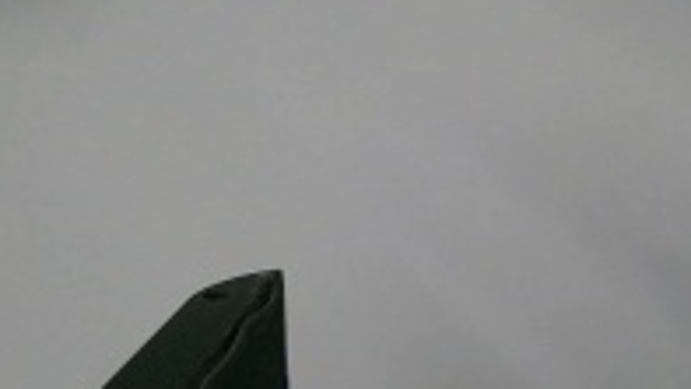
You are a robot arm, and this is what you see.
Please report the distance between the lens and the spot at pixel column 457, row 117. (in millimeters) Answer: 218 mm.
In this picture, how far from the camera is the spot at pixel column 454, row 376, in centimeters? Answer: 17.1 cm.
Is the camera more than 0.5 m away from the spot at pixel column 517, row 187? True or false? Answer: False.
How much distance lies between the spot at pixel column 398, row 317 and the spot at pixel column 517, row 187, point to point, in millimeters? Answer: 47 mm.
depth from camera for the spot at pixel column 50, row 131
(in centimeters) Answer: 27.2 cm.
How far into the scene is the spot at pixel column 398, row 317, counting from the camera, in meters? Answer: 0.185 m.
